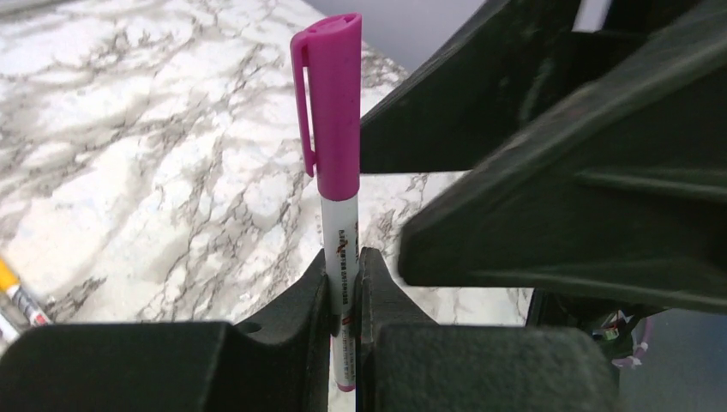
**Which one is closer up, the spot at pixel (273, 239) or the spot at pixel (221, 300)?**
The spot at pixel (221, 300)

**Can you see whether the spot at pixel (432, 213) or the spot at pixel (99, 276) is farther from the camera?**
The spot at pixel (99, 276)

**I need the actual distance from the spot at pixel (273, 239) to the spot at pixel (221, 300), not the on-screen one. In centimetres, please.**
8.2 cm

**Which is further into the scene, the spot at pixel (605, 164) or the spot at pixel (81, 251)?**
The spot at pixel (81, 251)

